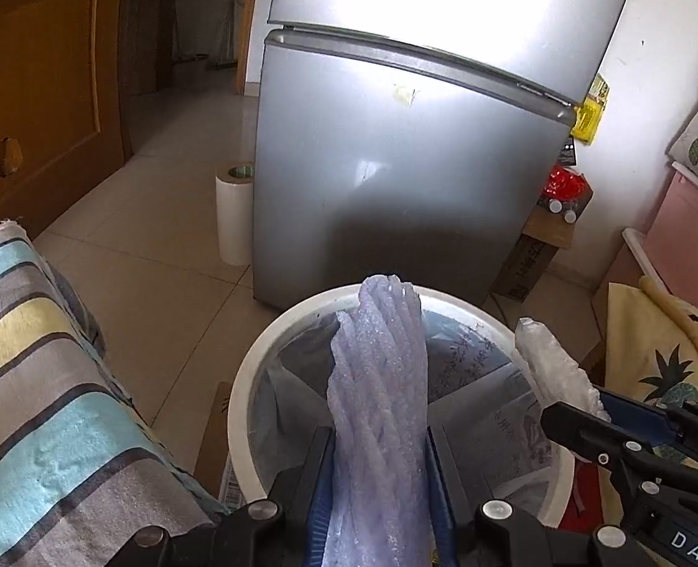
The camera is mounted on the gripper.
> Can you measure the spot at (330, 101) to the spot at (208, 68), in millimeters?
Somewhere around 2911 millimeters.
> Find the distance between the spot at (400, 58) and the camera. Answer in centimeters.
That's 46.8 centimeters.
